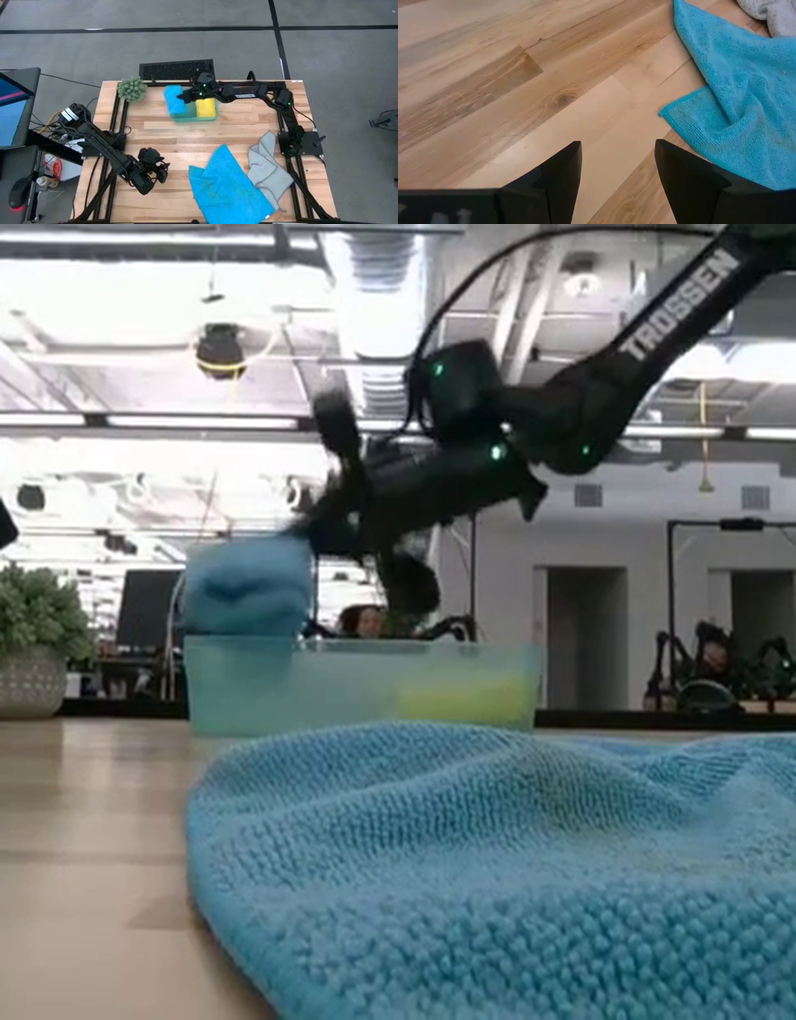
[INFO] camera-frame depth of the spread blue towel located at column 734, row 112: 23.1 cm.
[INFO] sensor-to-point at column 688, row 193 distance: 7.3 cm.
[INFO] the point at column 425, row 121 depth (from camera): 15.7 cm.
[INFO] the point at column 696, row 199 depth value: 6.8 cm.
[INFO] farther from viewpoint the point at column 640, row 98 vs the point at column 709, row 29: The point at column 709, row 29.
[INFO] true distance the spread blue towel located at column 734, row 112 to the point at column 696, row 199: 20.7 cm.
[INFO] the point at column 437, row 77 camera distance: 17.3 cm.
